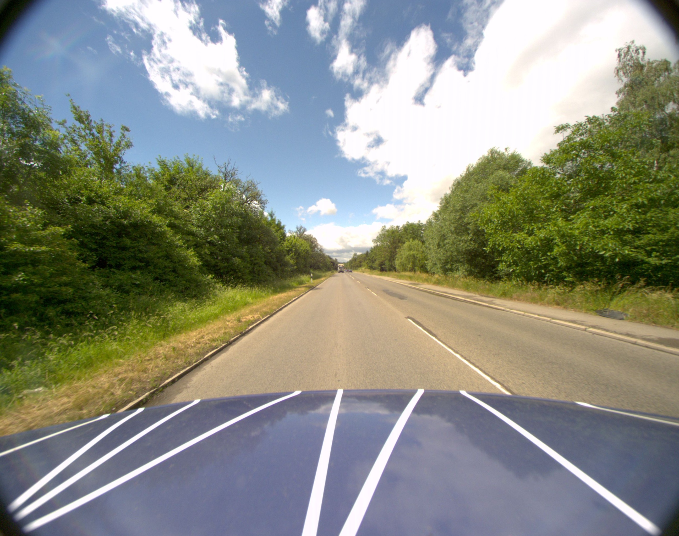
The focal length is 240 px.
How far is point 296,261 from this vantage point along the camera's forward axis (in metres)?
32.9

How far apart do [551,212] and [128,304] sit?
56.3ft

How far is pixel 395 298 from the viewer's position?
505 inches

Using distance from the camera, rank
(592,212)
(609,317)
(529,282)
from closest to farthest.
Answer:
(609,317), (592,212), (529,282)

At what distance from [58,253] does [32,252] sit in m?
0.37

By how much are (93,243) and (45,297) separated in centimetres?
384

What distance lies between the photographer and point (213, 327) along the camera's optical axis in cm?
703

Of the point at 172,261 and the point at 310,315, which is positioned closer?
the point at 310,315

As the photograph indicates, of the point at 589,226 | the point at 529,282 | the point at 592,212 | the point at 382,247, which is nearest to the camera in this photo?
the point at 589,226

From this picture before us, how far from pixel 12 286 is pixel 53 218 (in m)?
4.57

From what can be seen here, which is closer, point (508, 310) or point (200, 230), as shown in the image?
point (508, 310)

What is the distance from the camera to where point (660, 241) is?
743 centimetres

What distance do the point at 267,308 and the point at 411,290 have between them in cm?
1179

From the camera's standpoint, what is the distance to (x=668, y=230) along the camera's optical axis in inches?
297

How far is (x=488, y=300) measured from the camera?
41.2ft

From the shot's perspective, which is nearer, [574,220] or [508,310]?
[508,310]

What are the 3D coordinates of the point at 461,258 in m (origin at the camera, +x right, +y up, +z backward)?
(9.05, 0.94, -17.90)

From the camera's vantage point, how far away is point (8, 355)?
12.8ft

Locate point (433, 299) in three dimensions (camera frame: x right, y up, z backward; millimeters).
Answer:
(5053, -1565, -12966)

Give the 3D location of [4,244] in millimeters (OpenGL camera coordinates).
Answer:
(-6517, 506, -4616)

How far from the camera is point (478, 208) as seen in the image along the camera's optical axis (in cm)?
1659

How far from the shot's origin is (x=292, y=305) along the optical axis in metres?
11.1

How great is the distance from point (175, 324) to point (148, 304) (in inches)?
59.9
